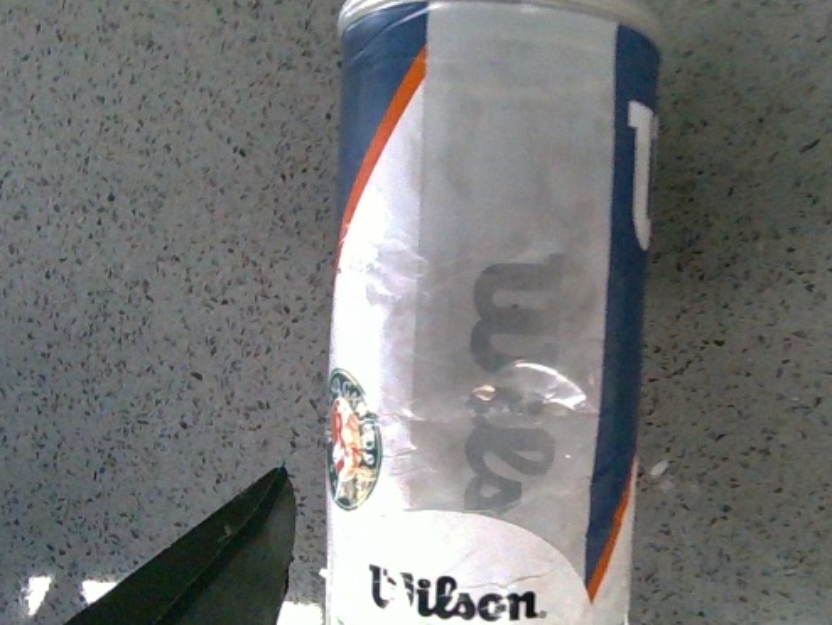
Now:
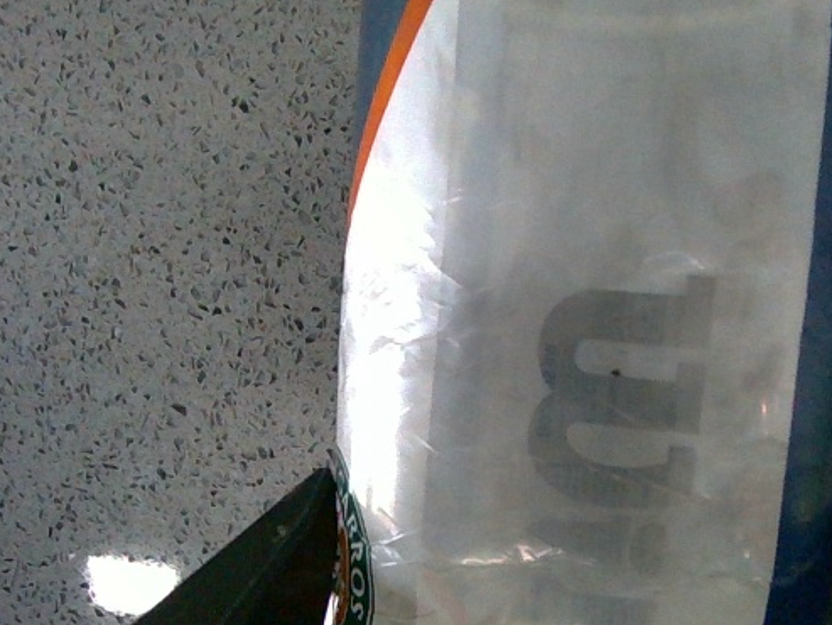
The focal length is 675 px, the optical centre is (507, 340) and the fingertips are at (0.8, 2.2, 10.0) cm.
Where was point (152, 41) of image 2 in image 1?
[172, 105]
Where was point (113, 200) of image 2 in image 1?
[143, 222]
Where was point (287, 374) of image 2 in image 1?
[279, 346]
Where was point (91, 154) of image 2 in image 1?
[125, 188]
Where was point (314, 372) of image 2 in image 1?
[299, 344]
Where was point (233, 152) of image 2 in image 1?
[235, 186]
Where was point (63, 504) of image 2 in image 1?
[105, 453]
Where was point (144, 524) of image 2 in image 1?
[170, 464]
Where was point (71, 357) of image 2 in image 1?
[111, 340]
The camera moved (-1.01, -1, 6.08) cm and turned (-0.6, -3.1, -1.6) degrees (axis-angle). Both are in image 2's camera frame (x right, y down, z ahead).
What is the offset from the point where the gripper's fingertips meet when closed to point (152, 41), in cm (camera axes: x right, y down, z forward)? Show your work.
In image 1: (172, 105)
Lens distortion: small
Without the rotation = (172, 105) rotated by (0.6, 3.1, 1.6) degrees = (222, 94)
Shift in x = 222 − 152 = 70 px
Pixels from centre = 222 − 507 = -285 px
Depth = (focal length × move right − pixels from centre × move ahead) / shift = (675 × (-1.01) − (-285) × 6.08) / 70 = (-681.75 − (-1732.8)) / 70 = 1051.05 / 70 = 15.0 cm
Right of the camera = (x − centre x) × depth / focal length = (152 − 507) × 15.0 / 675 = -7.9 cm
Down from the camera = (y − centre y) × depth / focal length = (41 − 340) × 15.0 / 675 = -6.6 cm
From the fingertips = (right, down, depth) − fingertips = (-7.9, -6.6, 15.0) − (0.8, 2.2, 10.0) = (-8.7, -8.8, 5.0) cm
If I closed now, would that point be between the fingertips? no
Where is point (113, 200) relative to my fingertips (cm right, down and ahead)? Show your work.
In image 1: (143, 222)
Lens distortion: small
Without the rotation = (143, 222) rotated by (0.6, 3.1, 1.6) degrees = (192, 209)
Shift in x = 192 − 113 = 79 px
Pixels from centre = 192 − 507 = -315 px
Depth = (focal length × move right − pixels from centre × move ahead) / shift = (675 × (-1.01) − (-315) × 6.08) / 79 = (-681.75 − (-1915.2)) / 79 = 1233.45 / 79 = 15.6 cm
Right of the camera = (x − centre x) × depth / focal length = (113 − 507) × 15.6 / 675 = -9.1 cm
Down from the camera = (y − centre y) × depth / focal length = (200 − 340) × 15.6 / 675 = -3.2 cm
From the fingertips = (right, down, depth) − fingertips = (-9.1, -3.2, 15.6) − (0.8, 2.2, 10.0) = (-9.9, -5.4, 5.6) cm
If I closed now, would that point be between the fingertips? no
